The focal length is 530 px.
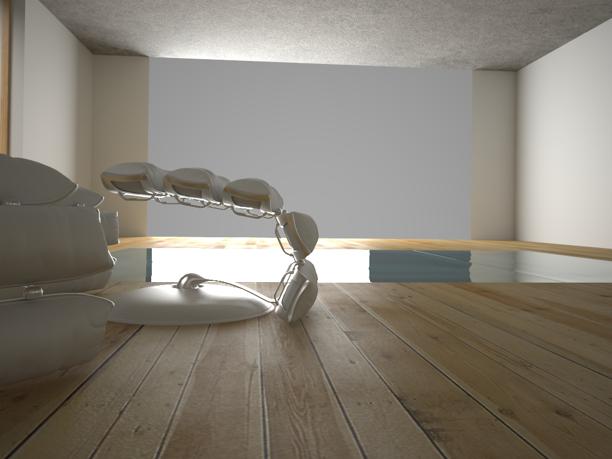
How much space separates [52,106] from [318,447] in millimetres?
5990

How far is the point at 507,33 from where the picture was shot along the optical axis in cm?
614

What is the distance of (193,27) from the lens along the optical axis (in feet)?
19.9

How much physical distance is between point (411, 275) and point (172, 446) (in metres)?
2.12

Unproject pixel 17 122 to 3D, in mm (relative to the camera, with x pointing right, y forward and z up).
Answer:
(-2747, 5035, 869)

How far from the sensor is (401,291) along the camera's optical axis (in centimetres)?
209

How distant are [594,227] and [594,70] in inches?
69.0

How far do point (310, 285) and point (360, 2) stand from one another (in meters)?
4.58

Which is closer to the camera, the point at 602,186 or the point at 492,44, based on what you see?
the point at 602,186

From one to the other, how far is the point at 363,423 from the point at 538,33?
21.1 ft

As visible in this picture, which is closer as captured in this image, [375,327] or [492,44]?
[375,327]

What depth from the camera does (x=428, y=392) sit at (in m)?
0.87

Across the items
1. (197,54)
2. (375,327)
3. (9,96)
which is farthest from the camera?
(197,54)

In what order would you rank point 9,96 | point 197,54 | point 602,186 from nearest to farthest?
1. point 9,96
2. point 602,186
3. point 197,54

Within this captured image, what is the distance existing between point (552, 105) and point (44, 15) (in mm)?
6019

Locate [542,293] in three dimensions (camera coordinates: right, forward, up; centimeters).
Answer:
(93, 209, -31)

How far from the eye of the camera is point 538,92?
7.07 meters

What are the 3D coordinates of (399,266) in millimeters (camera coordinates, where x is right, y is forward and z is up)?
(556, 3151, -317)

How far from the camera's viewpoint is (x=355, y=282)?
2.36 metres

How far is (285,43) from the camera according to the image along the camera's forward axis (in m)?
6.58

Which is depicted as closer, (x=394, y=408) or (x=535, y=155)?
(x=394, y=408)

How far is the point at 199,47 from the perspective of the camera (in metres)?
6.79

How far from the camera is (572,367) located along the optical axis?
3.40 ft
